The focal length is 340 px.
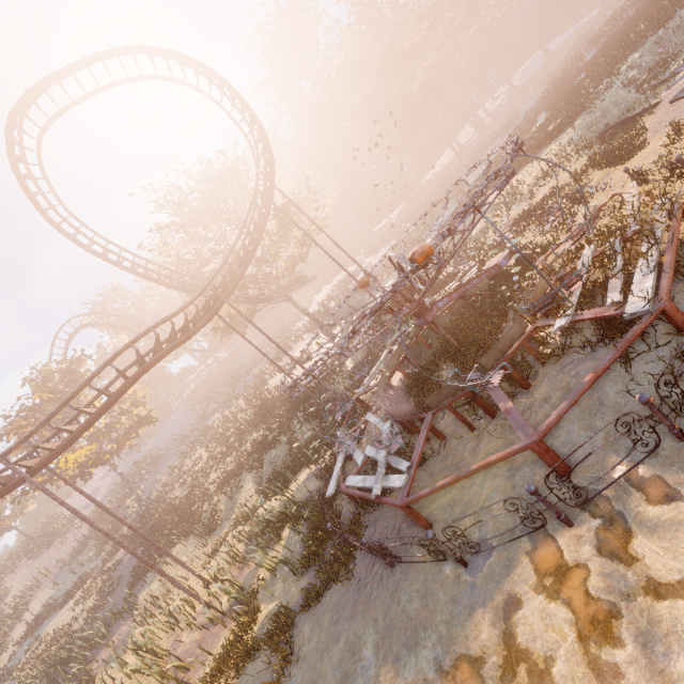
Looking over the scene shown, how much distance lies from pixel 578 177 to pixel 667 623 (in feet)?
54.8

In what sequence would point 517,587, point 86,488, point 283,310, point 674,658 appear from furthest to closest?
1. point 283,310
2. point 86,488
3. point 517,587
4. point 674,658

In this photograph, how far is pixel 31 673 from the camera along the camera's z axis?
2244 centimetres

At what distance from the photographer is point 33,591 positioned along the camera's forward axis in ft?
115

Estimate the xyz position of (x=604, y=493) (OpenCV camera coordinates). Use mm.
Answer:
(3986, 2297, 5195)

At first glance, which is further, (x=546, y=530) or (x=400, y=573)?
(x=400, y=573)

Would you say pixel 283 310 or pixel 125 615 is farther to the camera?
pixel 283 310

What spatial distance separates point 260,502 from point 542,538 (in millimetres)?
9233

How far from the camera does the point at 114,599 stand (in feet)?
72.8

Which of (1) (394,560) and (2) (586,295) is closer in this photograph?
(1) (394,560)

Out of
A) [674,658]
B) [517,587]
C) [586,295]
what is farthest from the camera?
[586,295]

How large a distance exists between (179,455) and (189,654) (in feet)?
97.9

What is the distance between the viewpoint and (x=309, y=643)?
7.90 metres

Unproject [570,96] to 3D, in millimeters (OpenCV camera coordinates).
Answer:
(17263, -18557, 25875)

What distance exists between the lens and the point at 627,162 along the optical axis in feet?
39.8

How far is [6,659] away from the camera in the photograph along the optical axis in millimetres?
27281

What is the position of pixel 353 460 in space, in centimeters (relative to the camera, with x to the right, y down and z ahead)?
(44, 458, 1326)

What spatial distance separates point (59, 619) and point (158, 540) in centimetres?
1176

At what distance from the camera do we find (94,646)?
61.9 feet

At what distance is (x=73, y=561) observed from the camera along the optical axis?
3481 cm

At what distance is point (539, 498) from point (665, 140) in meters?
12.2

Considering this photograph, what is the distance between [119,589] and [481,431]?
27.3 m

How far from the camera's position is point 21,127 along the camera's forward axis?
1748 cm
